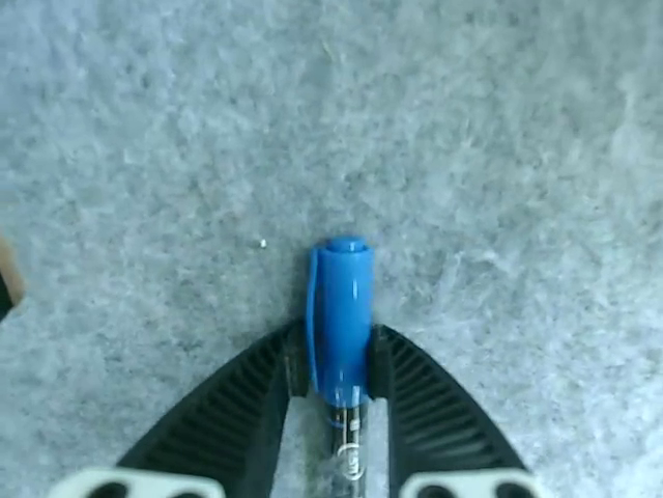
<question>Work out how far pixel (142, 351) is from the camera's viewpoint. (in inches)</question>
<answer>The estimated depth of pixel (142, 351) from the camera is 4.7 in.</answer>
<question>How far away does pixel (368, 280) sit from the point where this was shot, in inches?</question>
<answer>The estimated depth of pixel (368, 280) from the camera is 4.2 in.</answer>
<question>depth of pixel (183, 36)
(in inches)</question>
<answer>The camera's distance to pixel (183, 36) comes out to 3.9 in.</answer>
